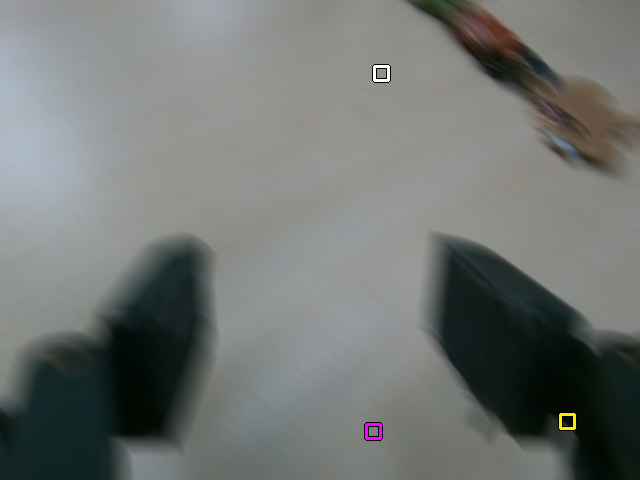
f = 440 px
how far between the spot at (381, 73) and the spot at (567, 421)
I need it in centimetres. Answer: 18.9
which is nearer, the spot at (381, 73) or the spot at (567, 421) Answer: spot at (567, 421)
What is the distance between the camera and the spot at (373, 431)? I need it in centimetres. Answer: 11.3
